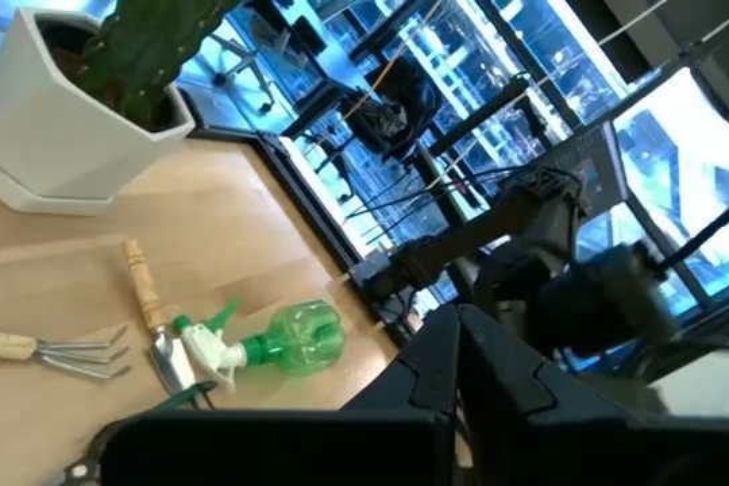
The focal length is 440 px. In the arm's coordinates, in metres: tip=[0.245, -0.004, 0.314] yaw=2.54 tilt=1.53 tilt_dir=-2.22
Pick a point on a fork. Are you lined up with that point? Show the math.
Fork: pixel (58, 353)
Spot straight below the gripper: below the image
Offset right in the image ≈ -0.056 m
Offset up in the image ≈ 0.182 m
Image right, in the arm's axes = (cos(yaw), sin(yaw)) = (cos(2.54), sin(2.54)) = (-0.824, 0.566)
Image up, in the arm's axes = (-sin(yaw), cos(yaw)) = (-0.566, -0.824)
Move = offset right × image right + offset up × image up = -0.056 × (-0.824, 0.566) + 0.182 × (-0.566, -0.824) = (-0.057, -0.182) m
New position = tip + move = (0.245, -0.004) + (-0.057, -0.182) = (0.188, -0.186) m
Distance to move = √((-0.057)² + (-0.182)²) = 0.191 m
Lined up (within 0.02 m)? 0.191 ≥ 0.02, so no
